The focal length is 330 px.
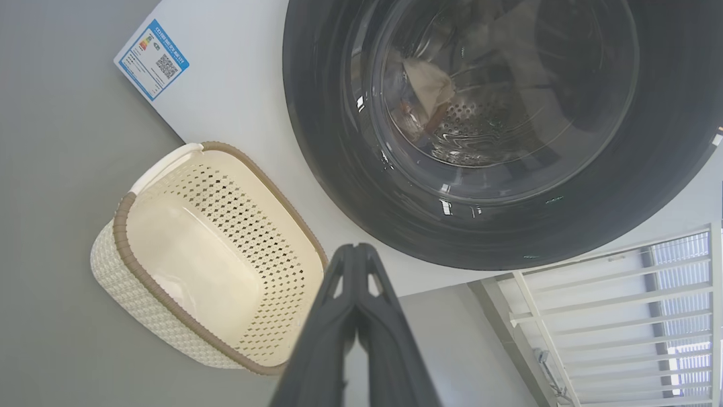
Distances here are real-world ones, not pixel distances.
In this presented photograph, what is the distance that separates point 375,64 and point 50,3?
18.04 inches

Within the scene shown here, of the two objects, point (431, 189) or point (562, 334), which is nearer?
point (431, 189)

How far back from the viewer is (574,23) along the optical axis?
334 millimetres

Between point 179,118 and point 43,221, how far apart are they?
0.705 ft

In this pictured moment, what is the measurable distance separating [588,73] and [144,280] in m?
0.503

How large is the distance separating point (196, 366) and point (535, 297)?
1769 mm

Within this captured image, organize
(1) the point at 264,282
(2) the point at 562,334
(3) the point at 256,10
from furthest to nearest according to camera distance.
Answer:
(2) the point at 562,334 → (1) the point at 264,282 → (3) the point at 256,10

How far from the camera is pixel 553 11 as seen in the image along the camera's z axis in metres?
0.338

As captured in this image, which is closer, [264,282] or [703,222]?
[703,222]

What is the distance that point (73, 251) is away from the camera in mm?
373

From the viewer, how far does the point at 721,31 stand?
25.6cm

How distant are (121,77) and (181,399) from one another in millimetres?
462

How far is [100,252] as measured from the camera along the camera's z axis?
1.149ft

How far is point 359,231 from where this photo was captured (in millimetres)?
538

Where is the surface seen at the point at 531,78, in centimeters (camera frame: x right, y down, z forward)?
(21.0, -15.4, 39.7)

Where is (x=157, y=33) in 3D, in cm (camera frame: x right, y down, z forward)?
(-26.6, -22.1, 41.6)

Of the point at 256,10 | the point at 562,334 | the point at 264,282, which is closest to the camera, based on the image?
the point at 256,10

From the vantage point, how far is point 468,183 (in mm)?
472

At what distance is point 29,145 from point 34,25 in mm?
173

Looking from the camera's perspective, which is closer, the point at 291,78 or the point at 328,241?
the point at 291,78

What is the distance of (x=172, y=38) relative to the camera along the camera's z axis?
41.5 cm

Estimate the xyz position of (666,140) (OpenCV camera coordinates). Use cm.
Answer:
(31.4, -6.4, 32.4)

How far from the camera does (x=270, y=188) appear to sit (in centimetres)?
48.9
